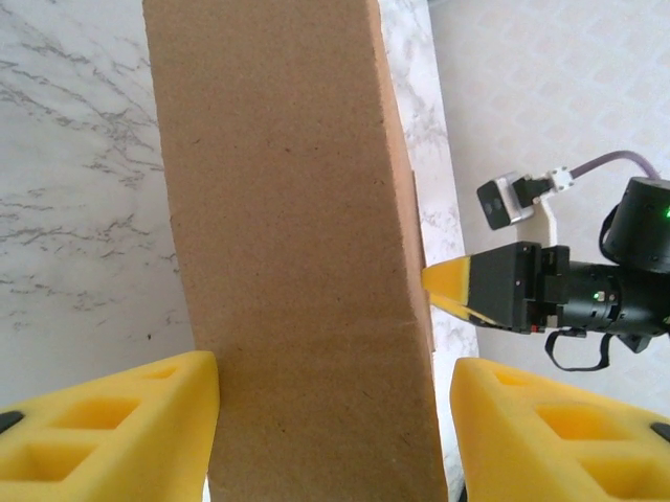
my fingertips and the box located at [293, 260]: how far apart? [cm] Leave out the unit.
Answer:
3.0
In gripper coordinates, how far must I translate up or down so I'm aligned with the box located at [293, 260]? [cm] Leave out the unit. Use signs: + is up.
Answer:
2.7
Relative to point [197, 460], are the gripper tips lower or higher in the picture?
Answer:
higher
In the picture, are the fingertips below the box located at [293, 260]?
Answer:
yes
